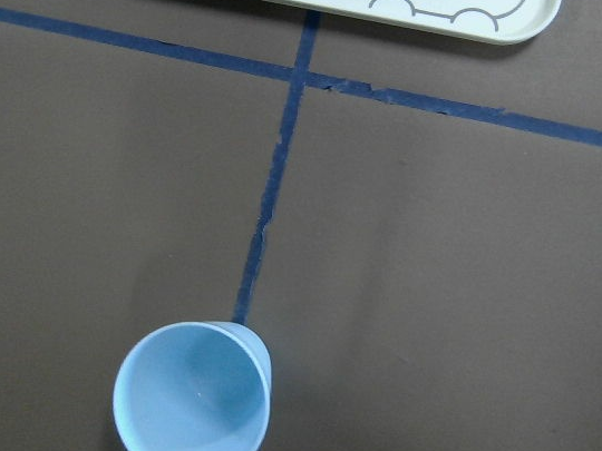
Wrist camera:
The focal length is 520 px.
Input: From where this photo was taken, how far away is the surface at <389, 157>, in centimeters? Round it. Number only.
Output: 34
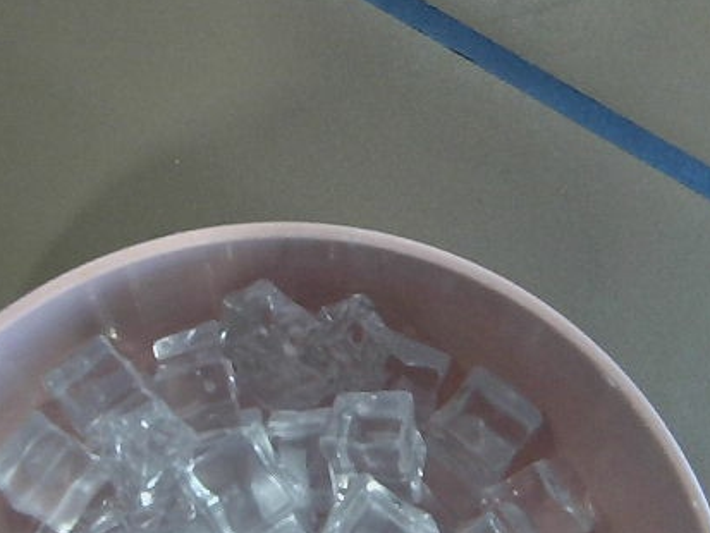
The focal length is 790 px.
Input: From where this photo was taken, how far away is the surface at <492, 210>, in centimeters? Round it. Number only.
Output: 28
